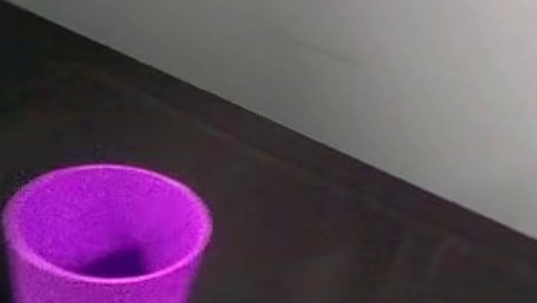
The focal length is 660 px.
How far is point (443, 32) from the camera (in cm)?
71.3
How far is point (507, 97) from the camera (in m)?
0.710
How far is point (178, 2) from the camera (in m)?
0.827
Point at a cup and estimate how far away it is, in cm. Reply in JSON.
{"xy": [107, 240], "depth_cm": 25.3}
